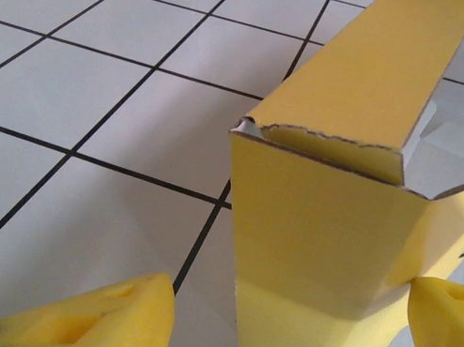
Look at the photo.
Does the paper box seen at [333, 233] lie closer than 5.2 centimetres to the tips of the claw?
Yes.
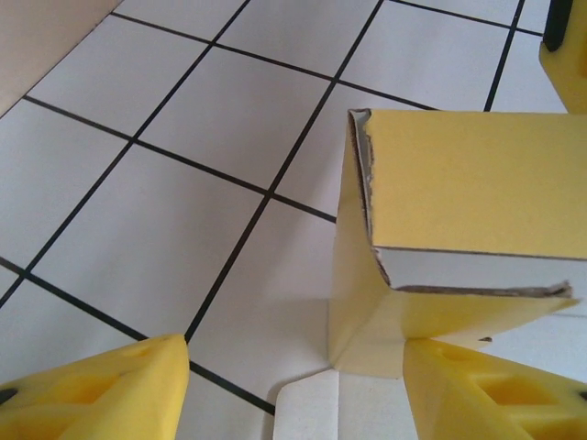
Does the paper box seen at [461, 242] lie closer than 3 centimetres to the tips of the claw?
No.
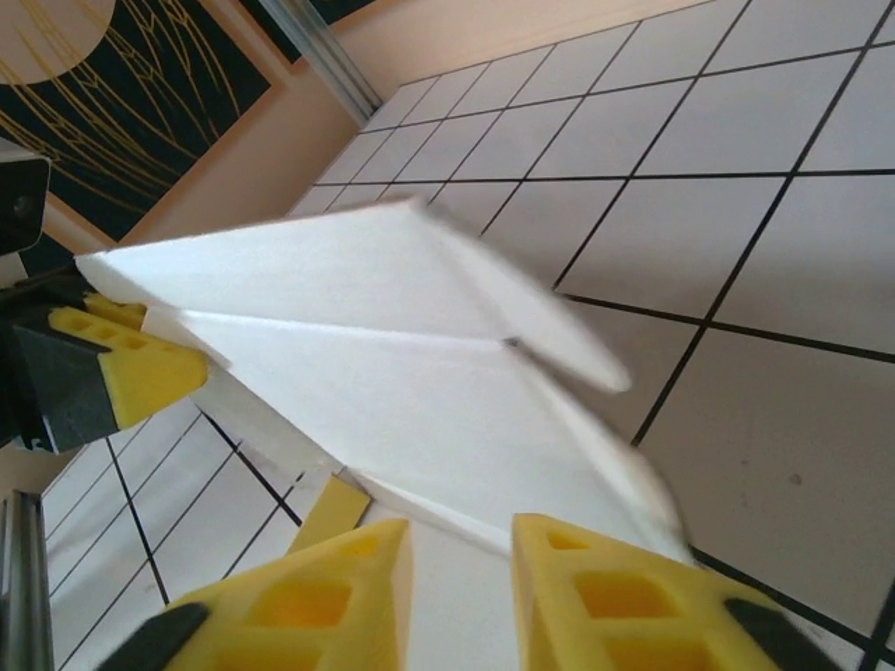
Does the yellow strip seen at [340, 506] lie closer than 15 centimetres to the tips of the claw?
No.
